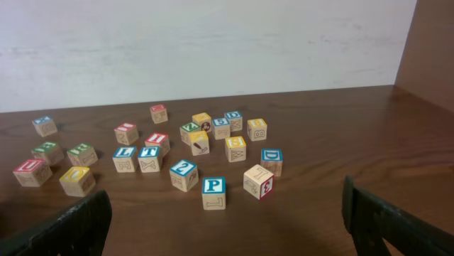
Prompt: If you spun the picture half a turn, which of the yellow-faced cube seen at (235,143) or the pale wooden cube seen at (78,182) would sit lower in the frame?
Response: the yellow-faced cube

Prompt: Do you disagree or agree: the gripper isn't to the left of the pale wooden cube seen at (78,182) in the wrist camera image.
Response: agree

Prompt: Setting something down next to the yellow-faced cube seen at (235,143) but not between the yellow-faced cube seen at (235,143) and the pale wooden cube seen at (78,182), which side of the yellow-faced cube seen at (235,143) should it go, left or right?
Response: right

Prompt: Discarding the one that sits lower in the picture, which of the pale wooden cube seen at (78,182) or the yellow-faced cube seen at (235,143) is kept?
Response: the yellow-faced cube

